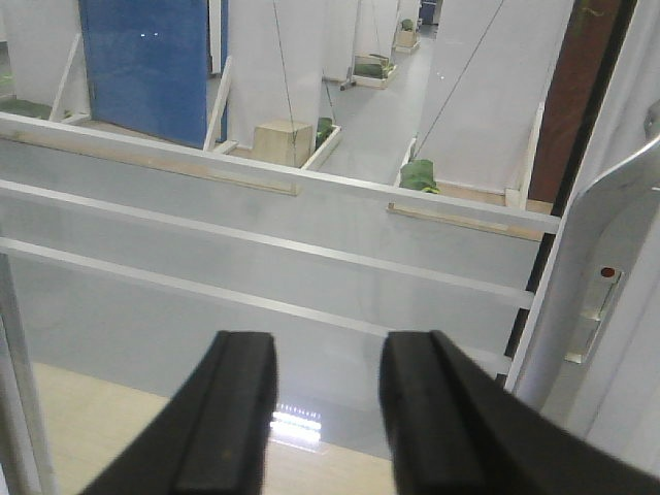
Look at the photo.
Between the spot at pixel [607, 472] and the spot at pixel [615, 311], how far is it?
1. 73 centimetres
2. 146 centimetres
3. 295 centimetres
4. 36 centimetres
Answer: 4.
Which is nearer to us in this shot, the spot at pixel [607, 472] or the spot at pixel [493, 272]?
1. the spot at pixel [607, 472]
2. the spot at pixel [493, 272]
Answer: 1.
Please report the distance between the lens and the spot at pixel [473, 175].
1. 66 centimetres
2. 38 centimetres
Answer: 2.
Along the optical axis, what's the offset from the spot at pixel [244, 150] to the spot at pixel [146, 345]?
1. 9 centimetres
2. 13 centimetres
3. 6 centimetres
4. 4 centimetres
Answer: 2.
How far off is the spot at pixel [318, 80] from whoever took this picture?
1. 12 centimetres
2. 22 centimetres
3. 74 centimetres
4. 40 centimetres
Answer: 4.
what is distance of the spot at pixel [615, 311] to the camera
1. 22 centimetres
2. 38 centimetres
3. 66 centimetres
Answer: 2.
